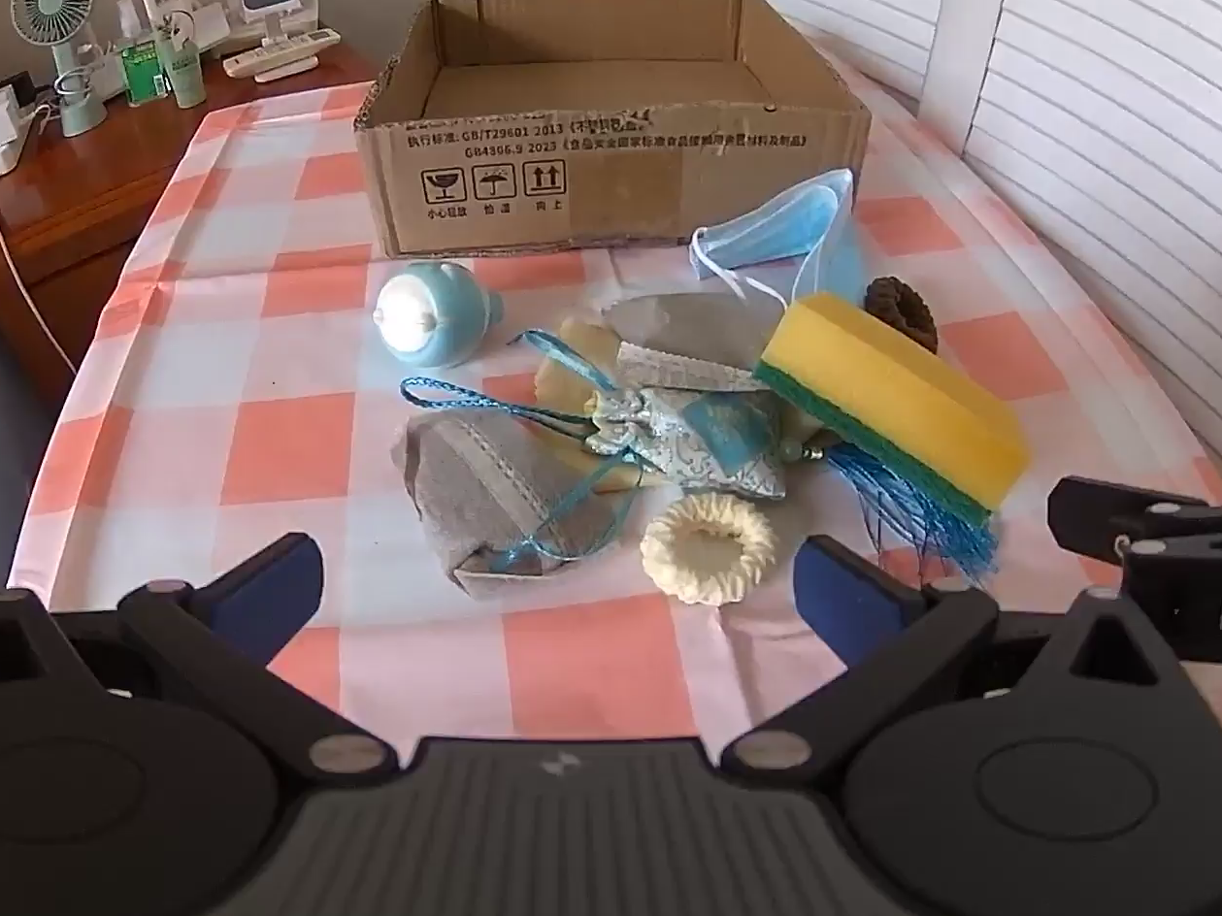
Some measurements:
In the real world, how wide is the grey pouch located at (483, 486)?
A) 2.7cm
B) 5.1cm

B) 5.1cm

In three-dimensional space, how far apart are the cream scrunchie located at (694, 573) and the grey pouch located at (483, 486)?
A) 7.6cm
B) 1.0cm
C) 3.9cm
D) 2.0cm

A) 7.6cm

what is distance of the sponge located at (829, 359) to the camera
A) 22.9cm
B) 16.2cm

A) 22.9cm

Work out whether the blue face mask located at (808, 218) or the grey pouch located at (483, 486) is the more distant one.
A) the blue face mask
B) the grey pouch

A) the blue face mask

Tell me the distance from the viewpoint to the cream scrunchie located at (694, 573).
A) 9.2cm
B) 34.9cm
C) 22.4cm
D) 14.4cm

C) 22.4cm

